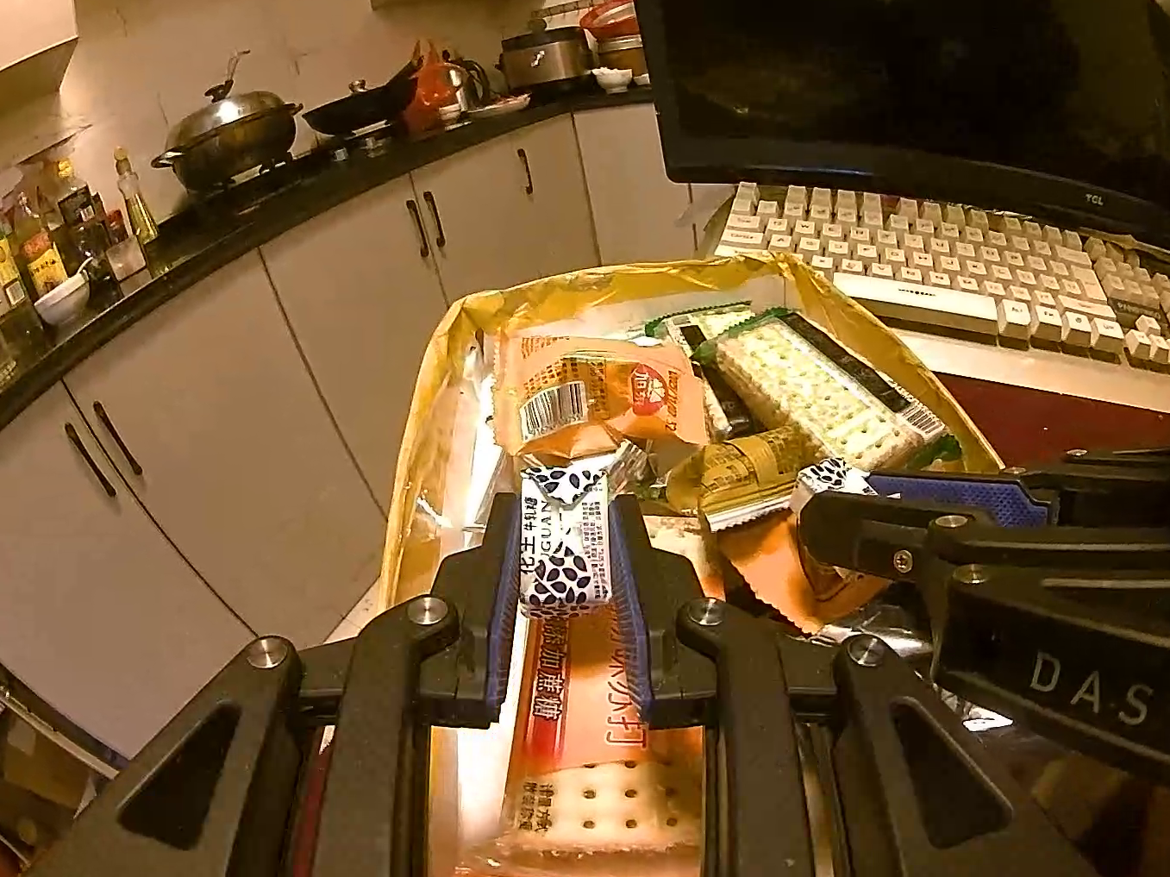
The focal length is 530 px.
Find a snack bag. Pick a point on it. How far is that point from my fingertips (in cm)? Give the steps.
Where the fingertips would meet: pixel (559, 507), depth ≈ 13.1 cm
Snack bag: pixel (571, 395), depth ≈ 19.1 cm
Ahead = object depth - fingertip depth = 19.1 - 13.1 = 6.0 cm
Right of the fingertips ≈ 0.4 cm
Down from the fingertips ≈ -2.5 cm
Total distance = sqrt(ahead^2 + right^2 + down^2) = sqrt(6.0^2 + 0.4^2 + (-2.5)^2) = 6.5 cm
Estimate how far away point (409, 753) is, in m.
0.051
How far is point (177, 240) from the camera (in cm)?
79.7
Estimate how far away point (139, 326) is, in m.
0.578
